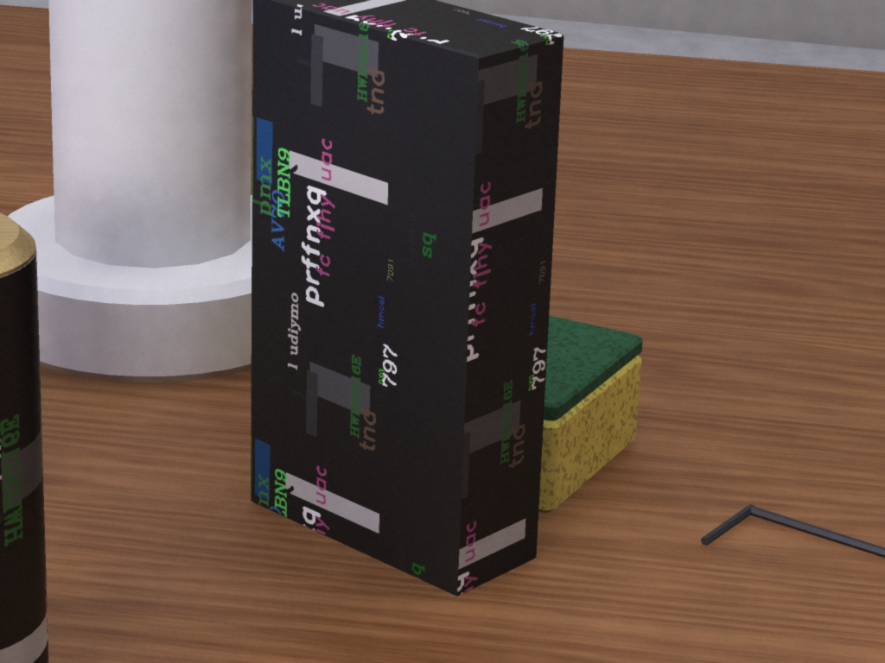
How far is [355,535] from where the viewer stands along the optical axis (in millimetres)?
758

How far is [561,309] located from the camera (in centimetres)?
95.5

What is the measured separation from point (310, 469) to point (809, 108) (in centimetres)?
52.6

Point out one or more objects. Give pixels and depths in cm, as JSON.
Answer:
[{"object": "box", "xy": [403, 278], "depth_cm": 71.5}]

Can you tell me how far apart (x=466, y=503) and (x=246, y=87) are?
0.226 metres

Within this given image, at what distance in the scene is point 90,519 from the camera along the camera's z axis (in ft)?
2.541

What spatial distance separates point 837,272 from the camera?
1003 mm

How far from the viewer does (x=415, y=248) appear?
2.323 feet

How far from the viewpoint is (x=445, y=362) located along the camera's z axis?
28.02 inches

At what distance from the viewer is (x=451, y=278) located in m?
0.701

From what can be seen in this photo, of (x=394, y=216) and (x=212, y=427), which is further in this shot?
(x=212, y=427)

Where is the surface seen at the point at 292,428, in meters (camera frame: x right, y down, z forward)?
(-0.046, 0.030, 0.765)

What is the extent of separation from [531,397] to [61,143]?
0.776 feet

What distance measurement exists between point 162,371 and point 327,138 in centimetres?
17.7

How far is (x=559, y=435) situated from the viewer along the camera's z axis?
0.779 metres

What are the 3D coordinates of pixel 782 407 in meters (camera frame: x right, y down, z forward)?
(0.120, 0.027, 0.874)

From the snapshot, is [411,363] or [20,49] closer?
[411,363]

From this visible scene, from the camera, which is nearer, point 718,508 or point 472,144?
point 472,144
